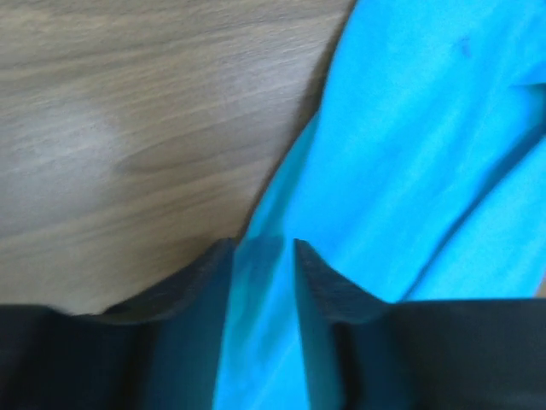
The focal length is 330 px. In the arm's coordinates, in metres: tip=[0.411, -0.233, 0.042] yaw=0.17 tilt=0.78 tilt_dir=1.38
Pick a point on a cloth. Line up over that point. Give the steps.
Cloth: pixel (412, 181)
Where the gripper would land: (256, 241)
Gap right in the image ≈ 0.082 m
Gap up in the image ≈ 0.026 m
Image right, in the arm's axes = (cos(yaw), sin(yaw)) = (cos(0.17), sin(0.17)) = (0.986, 0.169)
Image up, in the arm's axes = (-sin(yaw), cos(yaw)) = (-0.169, 0.986)
Move = gap right × image right + gap up × image up = 0.082 × (0.986, 0.169) + 0.026 × (-0.169, 0.986) = (0.076, 0.039) m
Target = tip + move = (0.411, -0.233) + (0.076, 0.039) = (0.487, -0.194) m
Distance to move = √(0.076² + 0.039²) = 0.085 m
Lined up before moving (within 0.02 m)? 0.085 ≥ 0.02, so no
